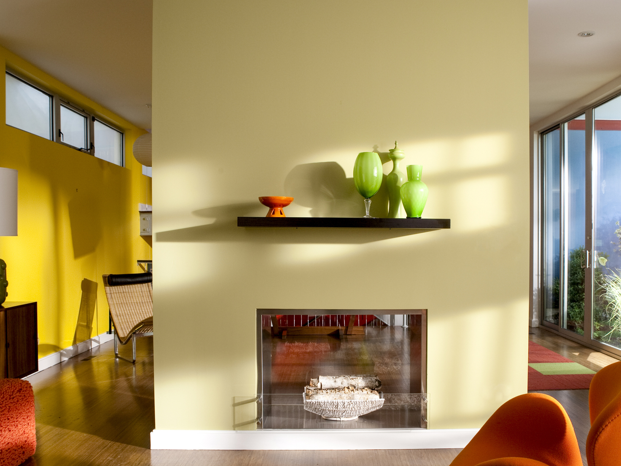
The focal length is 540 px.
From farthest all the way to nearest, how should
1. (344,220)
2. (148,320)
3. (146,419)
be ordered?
1. (148,320)
2. (146,419)
3. (344,220)

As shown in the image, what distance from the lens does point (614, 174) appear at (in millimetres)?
5060

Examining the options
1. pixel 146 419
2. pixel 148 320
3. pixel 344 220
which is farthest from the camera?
pixel 148 320

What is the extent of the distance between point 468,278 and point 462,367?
0.49 metres

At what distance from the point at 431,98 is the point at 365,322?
129cm

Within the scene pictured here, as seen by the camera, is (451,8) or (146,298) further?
(146,298)

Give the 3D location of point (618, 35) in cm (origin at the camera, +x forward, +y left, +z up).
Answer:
(388, -226, 145)

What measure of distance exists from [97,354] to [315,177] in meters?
3.68

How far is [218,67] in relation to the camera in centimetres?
298

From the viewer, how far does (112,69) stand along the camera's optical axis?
482cm

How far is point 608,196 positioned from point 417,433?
3.62m

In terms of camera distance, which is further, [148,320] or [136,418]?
[148,320]

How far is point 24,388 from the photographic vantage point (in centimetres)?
286

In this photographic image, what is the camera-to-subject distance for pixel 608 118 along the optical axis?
521cm

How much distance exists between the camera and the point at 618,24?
12.1 ft

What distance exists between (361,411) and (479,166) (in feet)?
4.92

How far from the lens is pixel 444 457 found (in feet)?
8.98

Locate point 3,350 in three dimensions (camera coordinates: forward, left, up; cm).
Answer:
(377, 209, -80)

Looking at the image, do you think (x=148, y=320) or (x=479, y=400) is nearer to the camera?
(x=479, y=400)

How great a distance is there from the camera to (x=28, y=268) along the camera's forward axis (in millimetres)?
4752

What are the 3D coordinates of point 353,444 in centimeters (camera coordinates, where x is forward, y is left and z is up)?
(288, -23, -115)

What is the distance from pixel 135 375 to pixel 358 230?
2.66 meters

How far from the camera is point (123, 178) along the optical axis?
22.1ft
